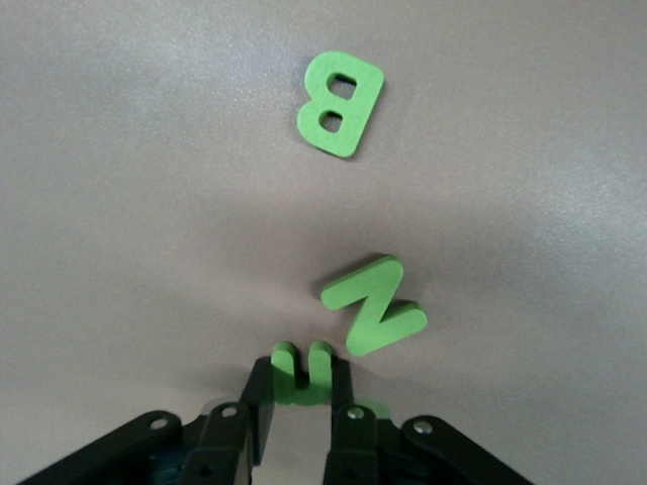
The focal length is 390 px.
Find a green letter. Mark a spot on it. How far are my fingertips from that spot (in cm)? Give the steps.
Where the fingertips would meet: pixel (302, 394), depth ≈ 16.4 cm
Green letter: pixel (334, 65), depth ≈ 12.7 cm
Ahead = object depth - fingertip depth = 12.7 - 16.4 = -3.7 cm
Right of the fingertips ≈ 1.3 cm
Down from the fingertips ≈ -12.1 cm
Total distance = √(ahead² + right² + down²) = √((-3.7)² + 1.3² + (-12.1)²) = 12.7 cm
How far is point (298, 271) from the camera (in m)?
0.150
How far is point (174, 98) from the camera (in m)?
0.139
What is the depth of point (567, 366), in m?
0.152
